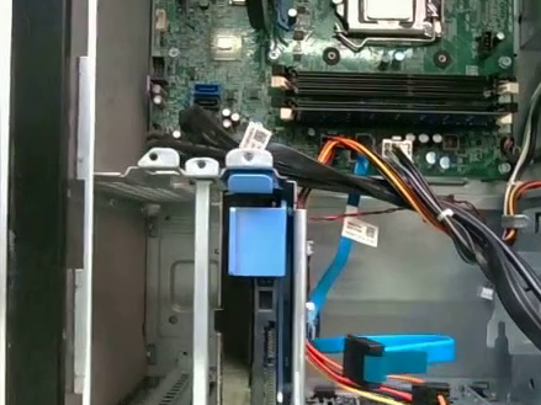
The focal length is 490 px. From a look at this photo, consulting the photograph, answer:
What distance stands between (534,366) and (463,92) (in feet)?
0.598

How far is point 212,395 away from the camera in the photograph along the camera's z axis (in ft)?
0.607

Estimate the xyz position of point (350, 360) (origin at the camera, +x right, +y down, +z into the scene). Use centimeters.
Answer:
(2.5, 5.0, 15.0)

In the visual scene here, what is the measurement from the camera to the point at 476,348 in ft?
1.088

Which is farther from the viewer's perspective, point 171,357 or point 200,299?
point 171,357

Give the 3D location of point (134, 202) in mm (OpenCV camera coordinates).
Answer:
(-83, 0, 307)

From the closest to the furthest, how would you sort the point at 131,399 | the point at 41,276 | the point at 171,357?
the point at 41,276
the point at 131,399
the point at 171,357

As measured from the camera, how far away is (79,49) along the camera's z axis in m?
0.181

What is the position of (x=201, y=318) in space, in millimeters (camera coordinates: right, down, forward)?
(-26, 44, 185)

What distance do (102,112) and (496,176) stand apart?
249 millimetres

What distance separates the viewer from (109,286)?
26.0cm

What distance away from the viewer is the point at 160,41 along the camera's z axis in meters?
0.336

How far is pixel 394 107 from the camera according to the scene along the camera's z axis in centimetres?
32.1

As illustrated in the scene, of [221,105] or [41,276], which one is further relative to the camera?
[221,105]

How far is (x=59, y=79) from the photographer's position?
0.174 metres

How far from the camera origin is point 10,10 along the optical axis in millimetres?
178

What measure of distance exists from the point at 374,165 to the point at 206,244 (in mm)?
130

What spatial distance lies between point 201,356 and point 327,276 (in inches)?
4.46

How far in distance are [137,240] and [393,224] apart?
0.174 m

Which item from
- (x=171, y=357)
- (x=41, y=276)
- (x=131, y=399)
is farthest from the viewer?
(x=171, y=357)

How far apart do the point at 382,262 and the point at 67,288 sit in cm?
22.5

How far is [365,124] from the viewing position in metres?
0.320

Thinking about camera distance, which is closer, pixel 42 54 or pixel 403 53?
pixel 42 54
